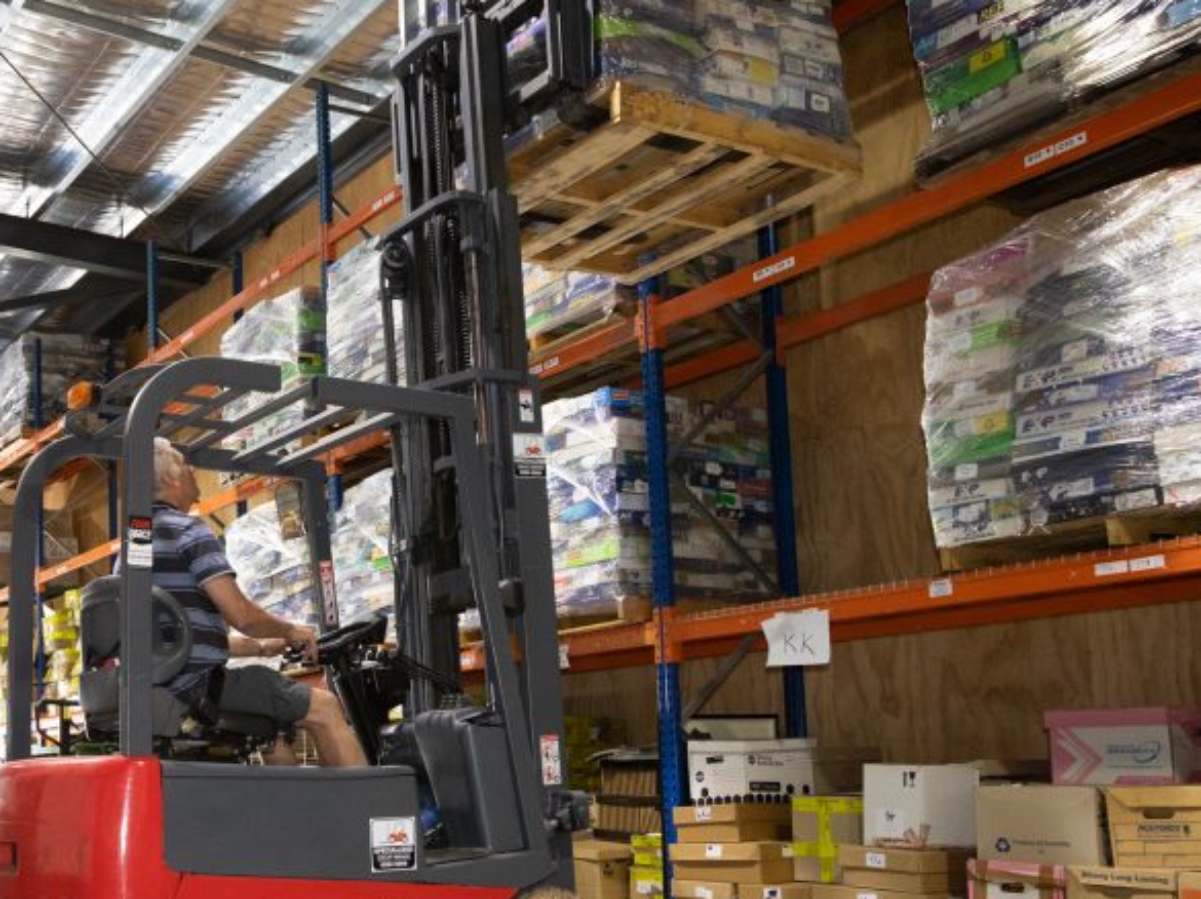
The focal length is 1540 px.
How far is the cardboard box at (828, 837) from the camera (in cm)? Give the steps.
Endpoints: (826, 795), (826, 882)
True size: about 33.8 cm
Apparent size = 882 - 795 = 87 px
Depth = focal length * true size / apparent size = 1540 * 33.8 / 87 = 598.3 cm
